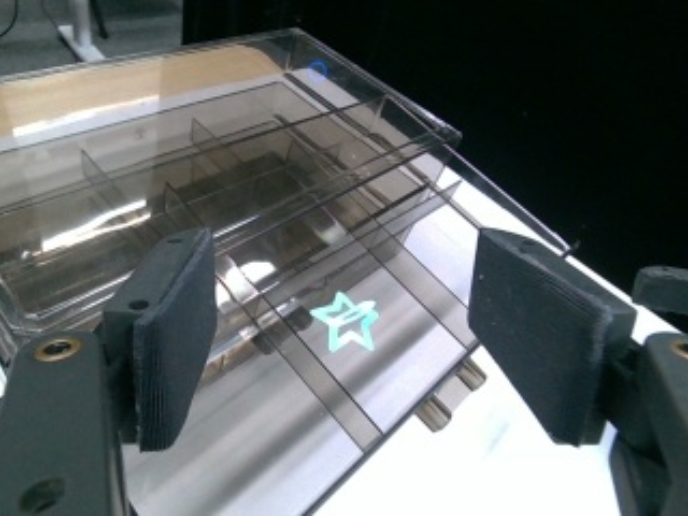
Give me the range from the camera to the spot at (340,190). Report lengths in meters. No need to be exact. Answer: 0.20 meters
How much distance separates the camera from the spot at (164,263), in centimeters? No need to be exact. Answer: 9 centimeters
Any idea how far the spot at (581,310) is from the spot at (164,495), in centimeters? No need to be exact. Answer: 19 centimeters
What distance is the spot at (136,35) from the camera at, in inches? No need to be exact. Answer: 70 inches
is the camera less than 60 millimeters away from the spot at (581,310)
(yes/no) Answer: no
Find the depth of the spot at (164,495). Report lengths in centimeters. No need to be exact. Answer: 19 centimeters
